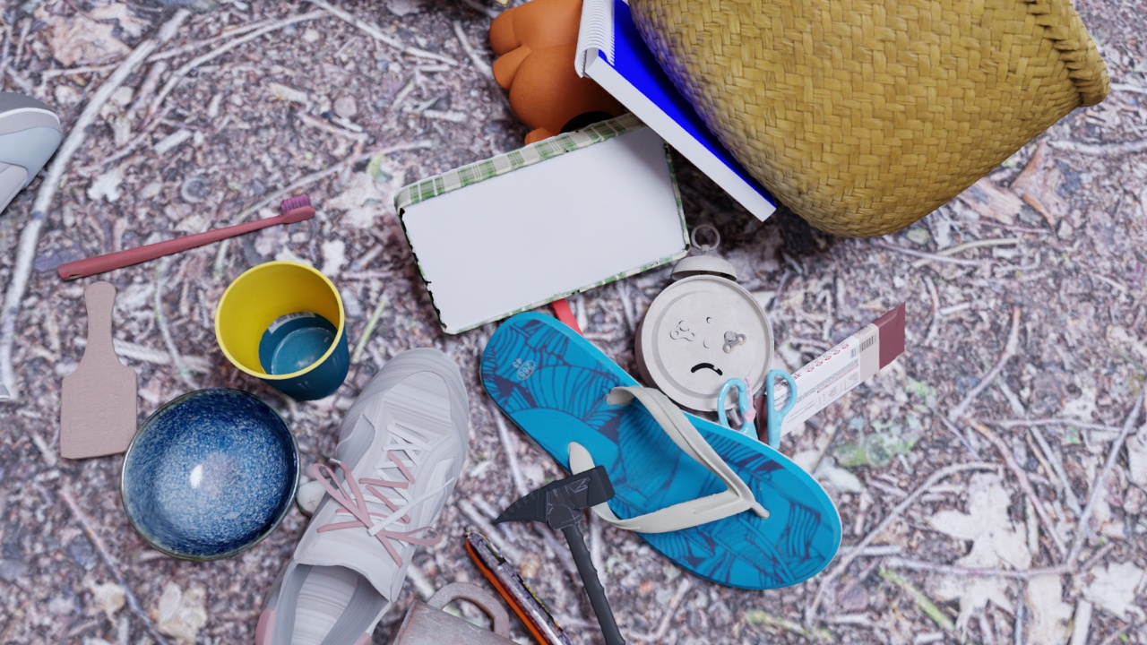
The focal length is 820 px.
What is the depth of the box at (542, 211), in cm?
61.9
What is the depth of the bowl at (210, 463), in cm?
56.9
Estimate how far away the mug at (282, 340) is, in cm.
57.1
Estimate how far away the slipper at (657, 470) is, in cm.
59.2
